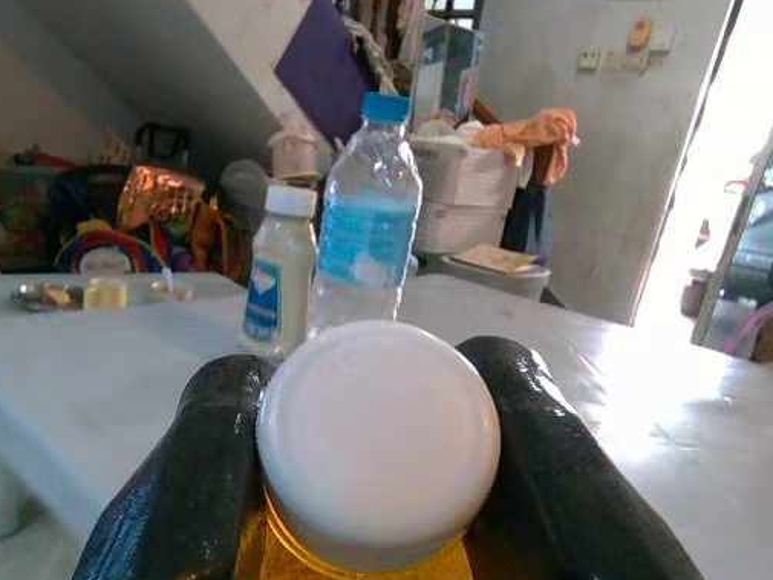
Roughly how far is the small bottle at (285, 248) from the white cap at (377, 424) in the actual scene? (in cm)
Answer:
40.2 centimeters
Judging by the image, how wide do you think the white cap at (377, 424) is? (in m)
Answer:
0.027 meters
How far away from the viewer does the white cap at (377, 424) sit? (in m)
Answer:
0.071 meters
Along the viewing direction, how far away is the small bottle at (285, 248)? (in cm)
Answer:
46.3 centimeters
